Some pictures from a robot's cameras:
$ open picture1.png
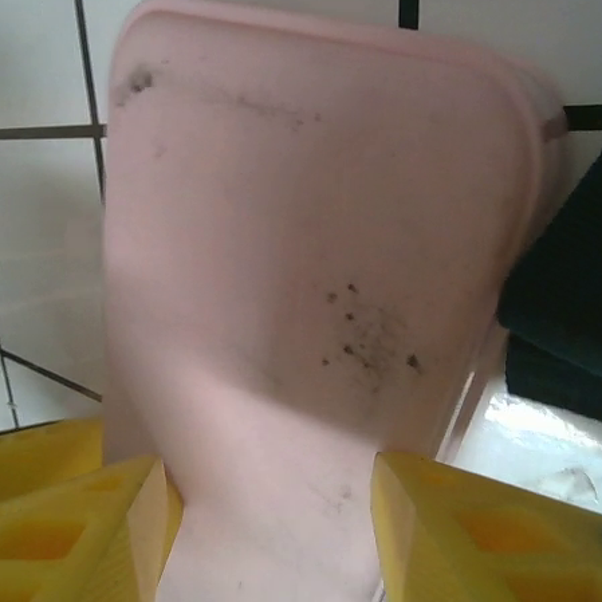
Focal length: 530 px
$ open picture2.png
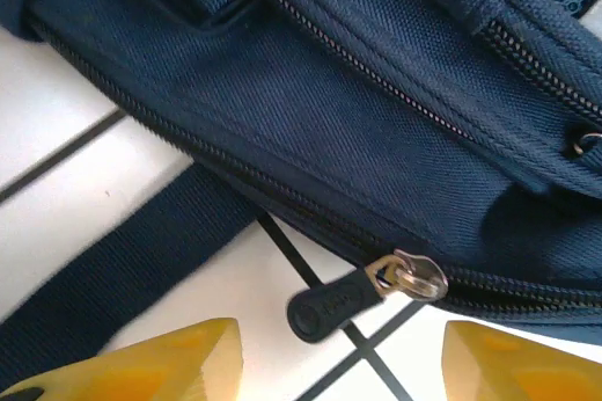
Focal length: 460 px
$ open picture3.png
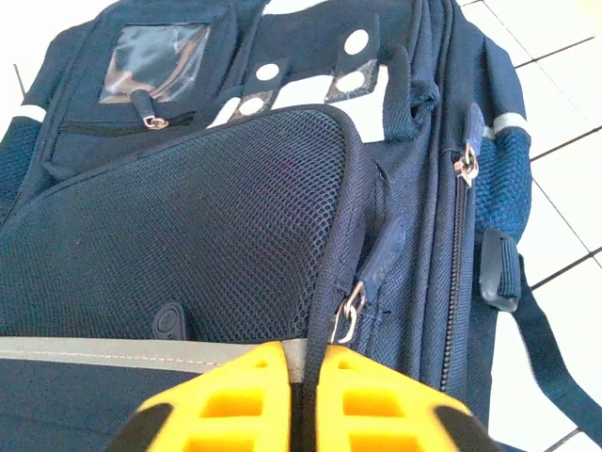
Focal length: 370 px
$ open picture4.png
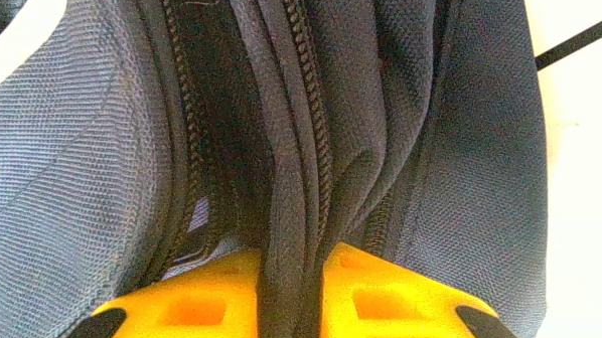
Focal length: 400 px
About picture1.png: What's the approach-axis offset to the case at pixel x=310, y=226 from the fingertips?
18 millimetres
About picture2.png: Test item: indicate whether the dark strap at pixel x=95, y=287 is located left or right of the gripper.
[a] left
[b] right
[a]
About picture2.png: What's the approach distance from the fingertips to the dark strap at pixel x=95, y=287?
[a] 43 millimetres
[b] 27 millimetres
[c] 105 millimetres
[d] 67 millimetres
[b]
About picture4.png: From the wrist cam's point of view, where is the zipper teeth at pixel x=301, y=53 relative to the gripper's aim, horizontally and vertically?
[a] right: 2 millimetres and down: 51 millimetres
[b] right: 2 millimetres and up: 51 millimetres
[b]
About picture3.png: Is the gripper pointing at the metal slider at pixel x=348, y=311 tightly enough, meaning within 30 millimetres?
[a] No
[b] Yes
[b]
